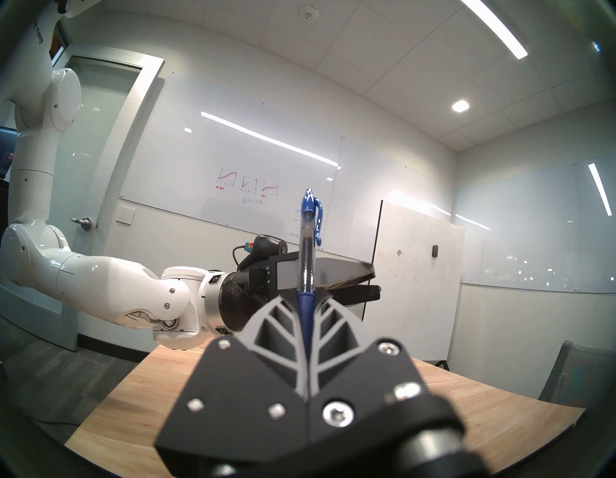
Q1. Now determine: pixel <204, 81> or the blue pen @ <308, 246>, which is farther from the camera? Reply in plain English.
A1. Depth comparison of pixel <204, 81> and the blue pen @ <308, 246>: the farther is pixel <204, 81>.

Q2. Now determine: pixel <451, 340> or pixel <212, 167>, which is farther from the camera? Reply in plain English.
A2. Depth comparison of pixel <451, 340> and pixel <212, 167>: the farther is pixel <451, 340>.

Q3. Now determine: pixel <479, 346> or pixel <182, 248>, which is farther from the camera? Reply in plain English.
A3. Depth comparison of pixel <479, 346> and pixel <182, 248>: the farther is pixel <479, 346>.

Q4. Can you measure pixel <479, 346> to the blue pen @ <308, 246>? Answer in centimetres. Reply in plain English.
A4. The segment joining pixel <479, 346> and the blue pen @ <308, 246> has a length of 293 centimetres.

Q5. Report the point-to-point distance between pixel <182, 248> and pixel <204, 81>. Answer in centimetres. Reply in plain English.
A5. As the crow flies, pixel <182, 248> to pixel <204, 81> is 150 centimetres.

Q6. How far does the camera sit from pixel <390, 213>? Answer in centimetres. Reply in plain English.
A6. The distance between the lens and pixel <390, 213> is 219 centimetres.

